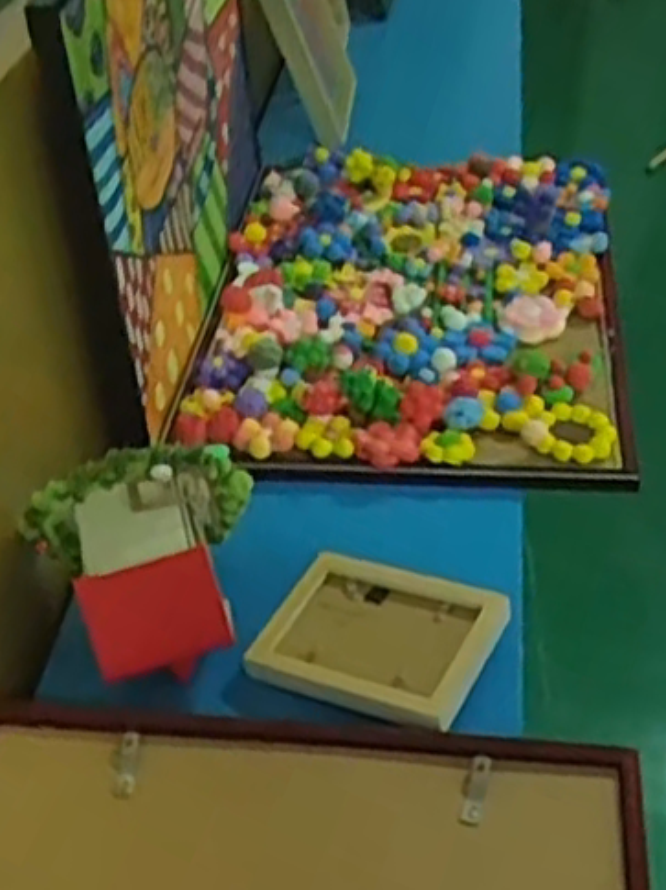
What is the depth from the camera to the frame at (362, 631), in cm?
77.9
